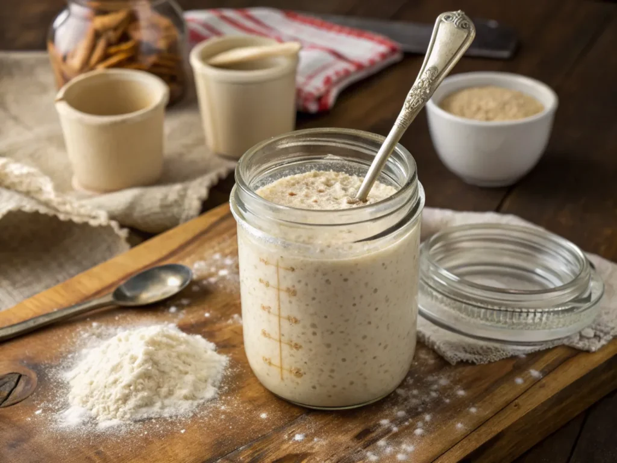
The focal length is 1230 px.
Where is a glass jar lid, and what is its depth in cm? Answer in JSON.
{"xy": [507, 284], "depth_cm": 67.7}
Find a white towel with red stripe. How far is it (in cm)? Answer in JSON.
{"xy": [316, 54], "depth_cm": 90.4}
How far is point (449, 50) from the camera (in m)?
0.549
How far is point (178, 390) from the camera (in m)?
0.595
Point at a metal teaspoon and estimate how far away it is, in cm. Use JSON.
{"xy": [425, 84], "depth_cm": 54.9}
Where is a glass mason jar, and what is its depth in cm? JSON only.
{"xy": [329, 274], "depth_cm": 55.0}
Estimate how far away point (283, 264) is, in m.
0.555
